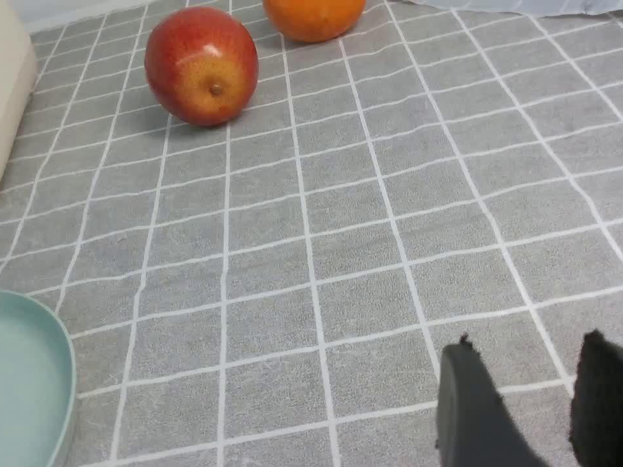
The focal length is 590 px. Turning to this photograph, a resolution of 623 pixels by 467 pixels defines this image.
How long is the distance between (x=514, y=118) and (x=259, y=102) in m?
0.19

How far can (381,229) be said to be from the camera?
1.049 feet

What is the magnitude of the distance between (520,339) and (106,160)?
316mm

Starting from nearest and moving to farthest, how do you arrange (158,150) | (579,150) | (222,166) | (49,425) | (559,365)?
(559,365), (49,425), (579,150), (222,166), (158,150)

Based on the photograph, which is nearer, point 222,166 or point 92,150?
point 222,166

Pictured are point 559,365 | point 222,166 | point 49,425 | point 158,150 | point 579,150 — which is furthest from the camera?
point 158,150

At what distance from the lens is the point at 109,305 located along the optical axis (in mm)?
319

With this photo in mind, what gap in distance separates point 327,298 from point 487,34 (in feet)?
0.88

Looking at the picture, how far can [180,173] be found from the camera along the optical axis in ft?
1.32

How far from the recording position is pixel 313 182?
363 millimetres

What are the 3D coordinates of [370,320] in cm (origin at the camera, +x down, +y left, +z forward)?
(4.1, -2.8, 27.6)

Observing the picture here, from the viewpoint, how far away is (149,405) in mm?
267

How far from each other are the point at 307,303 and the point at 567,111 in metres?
0.20

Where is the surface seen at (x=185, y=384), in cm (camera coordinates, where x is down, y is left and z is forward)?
(7.0, 5.8, 27.1)

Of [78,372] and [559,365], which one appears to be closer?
[559,365]

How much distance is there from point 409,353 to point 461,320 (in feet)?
0.10

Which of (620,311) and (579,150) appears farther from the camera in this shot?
(579,150)

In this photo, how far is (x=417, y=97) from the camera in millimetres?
409

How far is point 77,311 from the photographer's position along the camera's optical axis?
1.052 feet

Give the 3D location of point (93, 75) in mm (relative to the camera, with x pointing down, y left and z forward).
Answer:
(-147, 204, 549)

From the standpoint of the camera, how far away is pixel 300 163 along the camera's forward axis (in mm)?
380

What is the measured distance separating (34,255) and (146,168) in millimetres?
96

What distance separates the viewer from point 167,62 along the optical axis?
391 mm
